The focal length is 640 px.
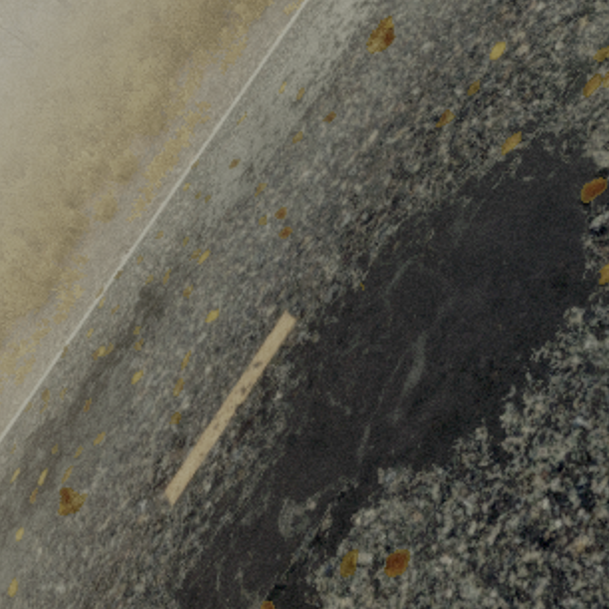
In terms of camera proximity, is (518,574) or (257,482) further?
(257,482)

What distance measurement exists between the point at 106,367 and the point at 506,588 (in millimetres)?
4578

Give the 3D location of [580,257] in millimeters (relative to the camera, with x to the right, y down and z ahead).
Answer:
(1372, -239, 3098)

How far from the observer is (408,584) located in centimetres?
298

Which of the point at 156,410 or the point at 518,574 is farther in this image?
the point at 156,410

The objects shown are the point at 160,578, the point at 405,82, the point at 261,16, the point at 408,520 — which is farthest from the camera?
the point at 261,16

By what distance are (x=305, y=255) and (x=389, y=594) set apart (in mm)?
2439

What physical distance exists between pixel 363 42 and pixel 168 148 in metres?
3.63

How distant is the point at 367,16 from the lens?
5.95m

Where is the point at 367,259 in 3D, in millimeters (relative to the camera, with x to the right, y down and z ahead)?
(422, -309, 4201)

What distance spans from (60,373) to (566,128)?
19.0ft

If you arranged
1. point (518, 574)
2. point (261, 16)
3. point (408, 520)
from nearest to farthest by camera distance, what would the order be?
point (518, 574), point (408, 520), point (261, 16)

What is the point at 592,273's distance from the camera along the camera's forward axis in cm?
302

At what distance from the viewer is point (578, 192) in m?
3.27

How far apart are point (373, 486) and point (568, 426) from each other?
106 cm

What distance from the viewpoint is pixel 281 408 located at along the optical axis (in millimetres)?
4116

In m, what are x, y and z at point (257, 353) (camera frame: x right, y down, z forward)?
(-0.32, 0.33, 4.57)

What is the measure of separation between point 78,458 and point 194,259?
2.02 meters

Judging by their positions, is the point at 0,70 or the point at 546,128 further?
the point at 0,70

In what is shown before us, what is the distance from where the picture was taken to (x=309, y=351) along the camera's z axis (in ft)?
13.7

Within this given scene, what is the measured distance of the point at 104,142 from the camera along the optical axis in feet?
33.8

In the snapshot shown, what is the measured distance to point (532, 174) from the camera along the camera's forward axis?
354 centimetres

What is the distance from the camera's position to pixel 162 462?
188 inches
